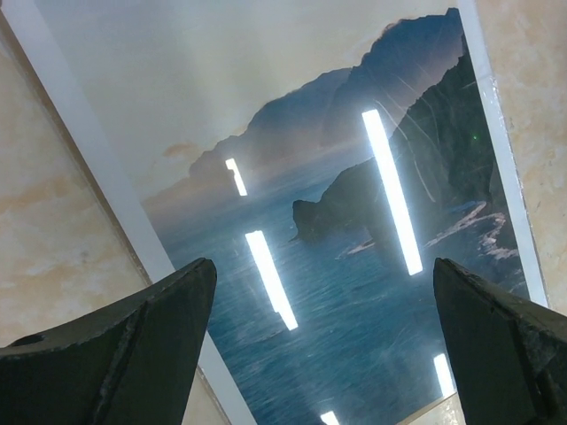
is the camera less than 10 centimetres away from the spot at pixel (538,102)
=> nope
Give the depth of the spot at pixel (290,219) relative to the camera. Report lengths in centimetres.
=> 27.9 centimetres from the camera.
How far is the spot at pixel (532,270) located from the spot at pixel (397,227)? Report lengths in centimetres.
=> The distance is about 15.1 centimetres.
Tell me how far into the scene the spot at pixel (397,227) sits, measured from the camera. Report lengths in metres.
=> I'd estimate 0.297 metres.
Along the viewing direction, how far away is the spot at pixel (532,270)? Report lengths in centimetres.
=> About 33.2 centimetres from the camera.
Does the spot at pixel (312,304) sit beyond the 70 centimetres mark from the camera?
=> nope
